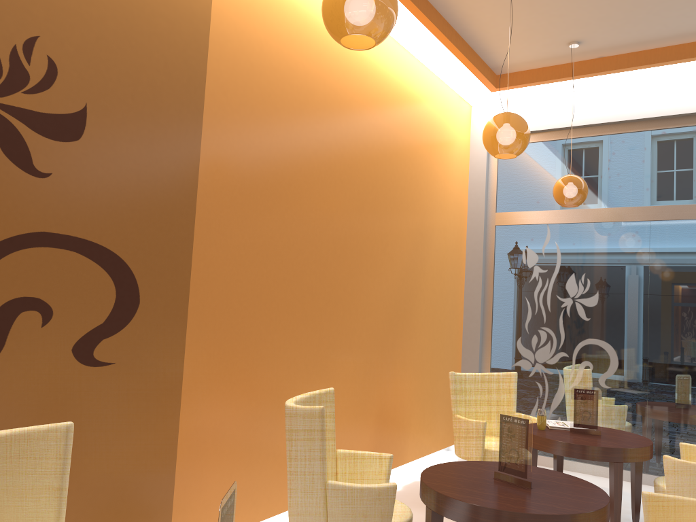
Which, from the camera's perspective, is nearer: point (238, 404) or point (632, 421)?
point (238, 404)

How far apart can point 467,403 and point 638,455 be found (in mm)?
1513

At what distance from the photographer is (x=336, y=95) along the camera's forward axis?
4554 mm

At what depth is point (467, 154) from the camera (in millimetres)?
6778

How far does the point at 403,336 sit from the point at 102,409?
310cm

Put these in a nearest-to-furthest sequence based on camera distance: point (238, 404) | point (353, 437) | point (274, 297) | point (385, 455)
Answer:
point (385, 455) → point (238, 404) → point (274, 297) → point (353, 437)

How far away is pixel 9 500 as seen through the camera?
201cm

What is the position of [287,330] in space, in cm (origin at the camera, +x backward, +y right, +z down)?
(-406, -41, 47)

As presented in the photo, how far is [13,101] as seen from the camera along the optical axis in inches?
99.1

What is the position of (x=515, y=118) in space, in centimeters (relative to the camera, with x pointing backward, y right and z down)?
(-374, 104, -88)

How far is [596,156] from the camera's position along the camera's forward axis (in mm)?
6181

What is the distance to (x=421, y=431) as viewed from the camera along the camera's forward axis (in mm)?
5803

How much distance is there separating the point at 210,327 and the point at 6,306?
3.83 feet

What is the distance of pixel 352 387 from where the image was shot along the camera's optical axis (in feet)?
15.6

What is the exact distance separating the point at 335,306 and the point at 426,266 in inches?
63.7

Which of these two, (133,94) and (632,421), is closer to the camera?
(133,94)

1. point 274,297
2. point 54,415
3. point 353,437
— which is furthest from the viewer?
point 353,437

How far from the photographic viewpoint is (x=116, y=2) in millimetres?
2933

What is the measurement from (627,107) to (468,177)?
174 cm

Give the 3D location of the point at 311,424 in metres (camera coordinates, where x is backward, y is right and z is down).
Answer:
(-2.80, -0.17, 0.76)

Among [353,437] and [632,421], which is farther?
[632,421]

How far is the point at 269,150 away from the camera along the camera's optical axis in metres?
3.90

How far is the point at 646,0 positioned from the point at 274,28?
295 centimetres
